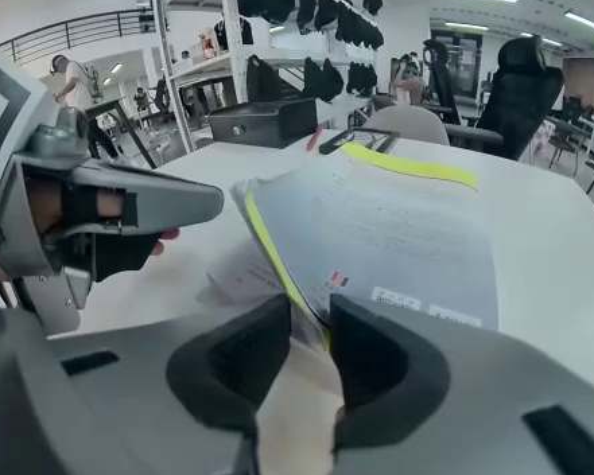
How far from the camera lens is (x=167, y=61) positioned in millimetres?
704

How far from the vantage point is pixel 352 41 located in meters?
1.046

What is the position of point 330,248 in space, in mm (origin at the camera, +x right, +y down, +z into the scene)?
(26, 9, 160)

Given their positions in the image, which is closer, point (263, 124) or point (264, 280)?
point (264, 280)

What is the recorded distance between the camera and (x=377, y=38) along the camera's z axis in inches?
48.87

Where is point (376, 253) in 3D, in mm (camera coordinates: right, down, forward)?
(60, 14, 151)

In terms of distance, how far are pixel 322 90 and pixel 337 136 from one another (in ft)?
2.654

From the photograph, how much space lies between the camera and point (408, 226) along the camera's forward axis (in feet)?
0.542

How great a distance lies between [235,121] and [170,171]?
0.558 ft

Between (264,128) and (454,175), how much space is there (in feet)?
1.088

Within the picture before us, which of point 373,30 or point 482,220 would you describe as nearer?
point 482,220

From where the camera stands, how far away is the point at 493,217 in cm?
16.1

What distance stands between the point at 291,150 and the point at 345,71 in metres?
1.345

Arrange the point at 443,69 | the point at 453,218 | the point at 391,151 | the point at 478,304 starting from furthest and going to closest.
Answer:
1. the point at 443,69
2. the point at 391,151
3. the point at 453,218
4. the point at 478,304

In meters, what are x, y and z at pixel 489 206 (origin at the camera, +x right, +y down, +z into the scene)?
(0.216, -0.025, 0.172)

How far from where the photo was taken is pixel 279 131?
342 mm

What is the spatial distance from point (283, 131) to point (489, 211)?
0.347 m

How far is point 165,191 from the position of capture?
111 millimetres

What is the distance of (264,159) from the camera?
13.15 inches

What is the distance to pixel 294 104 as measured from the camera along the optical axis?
340 mm

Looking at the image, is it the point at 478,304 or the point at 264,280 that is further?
the point at 264,280

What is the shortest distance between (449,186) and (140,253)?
312 mm

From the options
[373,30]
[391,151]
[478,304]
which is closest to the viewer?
[478,304]
